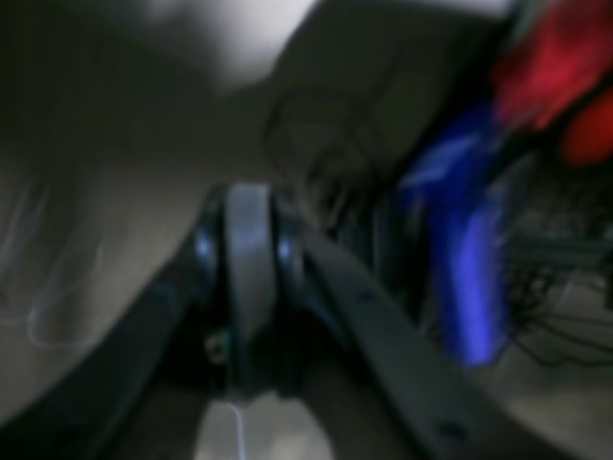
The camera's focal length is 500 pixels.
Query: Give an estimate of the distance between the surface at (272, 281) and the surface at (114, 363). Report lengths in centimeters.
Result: Approximately 3.6 centimeters
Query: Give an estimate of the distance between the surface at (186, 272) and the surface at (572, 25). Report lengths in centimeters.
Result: Approximately 20.4 centimeters
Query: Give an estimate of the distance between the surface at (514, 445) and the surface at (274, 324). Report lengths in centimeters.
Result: Approximately 4.9 centimeters
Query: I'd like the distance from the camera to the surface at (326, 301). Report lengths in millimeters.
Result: Approximately 84 millimeters
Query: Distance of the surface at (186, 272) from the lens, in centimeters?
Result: Approximately 9.0 centimeters
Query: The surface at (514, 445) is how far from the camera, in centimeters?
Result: Approximately 5.7 centimeters
